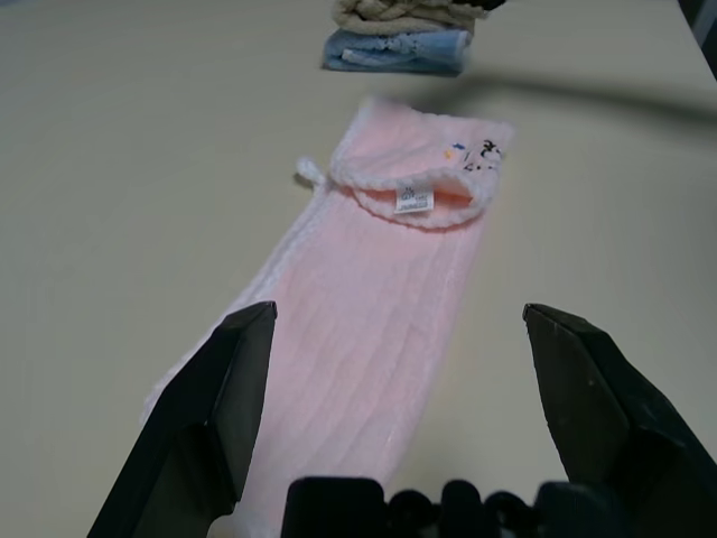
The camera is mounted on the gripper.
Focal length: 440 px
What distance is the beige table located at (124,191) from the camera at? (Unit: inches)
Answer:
14.5 in.
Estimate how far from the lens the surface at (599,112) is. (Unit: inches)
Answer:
17.0 in.
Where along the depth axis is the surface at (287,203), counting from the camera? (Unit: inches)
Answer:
13.6 in.
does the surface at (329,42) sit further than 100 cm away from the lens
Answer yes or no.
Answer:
No.
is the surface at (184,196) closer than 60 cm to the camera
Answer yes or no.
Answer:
Yes.
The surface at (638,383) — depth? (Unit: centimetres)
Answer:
8.3 cm.
